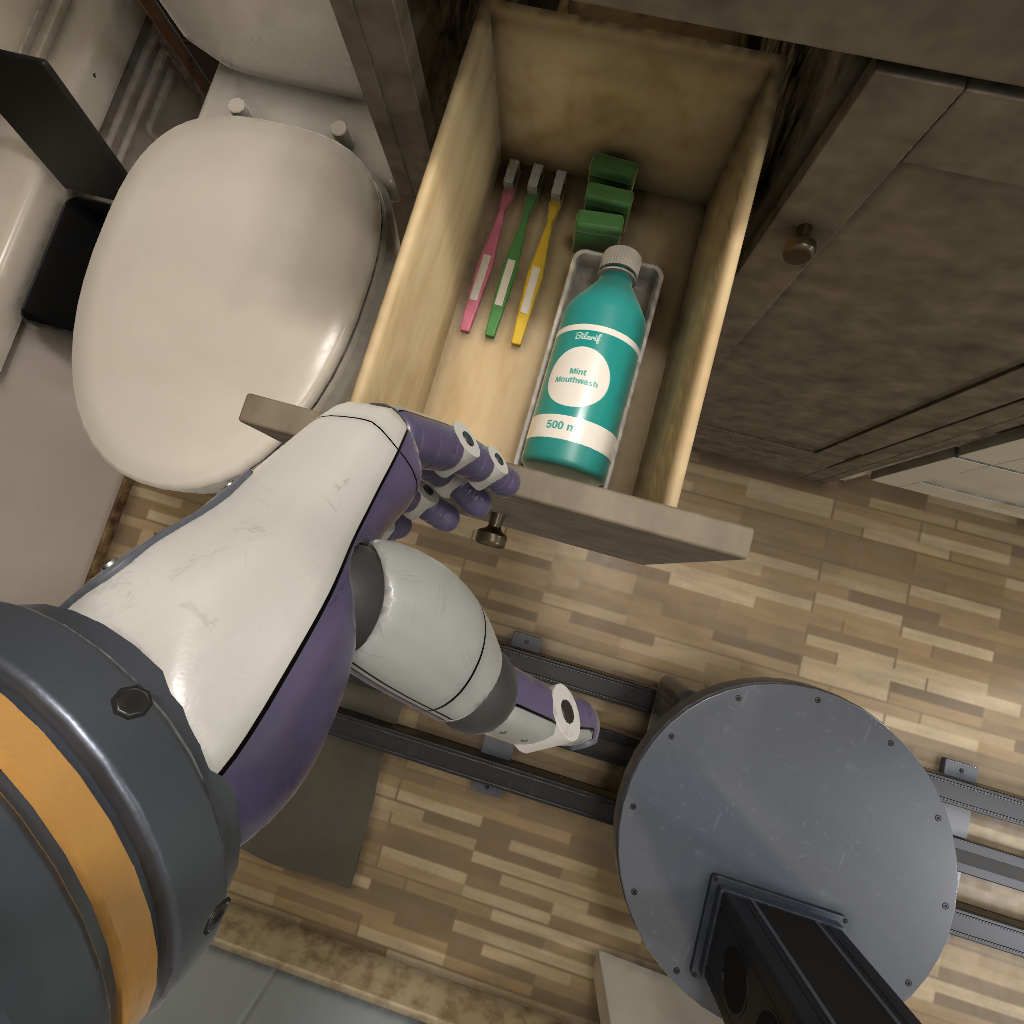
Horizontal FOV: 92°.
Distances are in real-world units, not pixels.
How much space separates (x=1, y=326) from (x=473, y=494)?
3.105ft

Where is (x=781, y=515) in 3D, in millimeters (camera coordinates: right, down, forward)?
(538, 7, 976)

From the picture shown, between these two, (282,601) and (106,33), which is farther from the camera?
(106,33)

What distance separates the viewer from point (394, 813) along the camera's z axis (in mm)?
942

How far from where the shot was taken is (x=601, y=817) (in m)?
0.888

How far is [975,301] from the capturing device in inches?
16.67

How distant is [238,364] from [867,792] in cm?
100.3

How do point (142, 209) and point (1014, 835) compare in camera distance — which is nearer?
point (142, 209)

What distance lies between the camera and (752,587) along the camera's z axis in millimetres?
962

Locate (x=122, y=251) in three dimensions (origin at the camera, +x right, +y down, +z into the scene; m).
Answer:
(-0.500, -0.335, 0.628)

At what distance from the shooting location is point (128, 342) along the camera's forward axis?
61.2 centimetres

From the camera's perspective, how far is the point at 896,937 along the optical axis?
64.8cm

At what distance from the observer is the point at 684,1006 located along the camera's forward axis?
0.819 metres

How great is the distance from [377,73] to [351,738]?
0.962 metres

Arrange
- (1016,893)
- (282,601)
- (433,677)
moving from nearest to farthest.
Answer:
(282,601), (433,677), (1016,893)

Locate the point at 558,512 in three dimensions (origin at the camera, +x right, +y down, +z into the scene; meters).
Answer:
(0.026, 0.000, 0.270)

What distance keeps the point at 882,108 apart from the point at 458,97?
0.281 meters

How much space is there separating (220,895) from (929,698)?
1232mm

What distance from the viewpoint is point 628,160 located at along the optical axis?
18.56 inches

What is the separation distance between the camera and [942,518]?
961 millimetres

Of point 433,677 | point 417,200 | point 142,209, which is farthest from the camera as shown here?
point 142,209

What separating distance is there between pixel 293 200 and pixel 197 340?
21.7 cm

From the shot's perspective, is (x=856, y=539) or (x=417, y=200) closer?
(x=417, y=200)
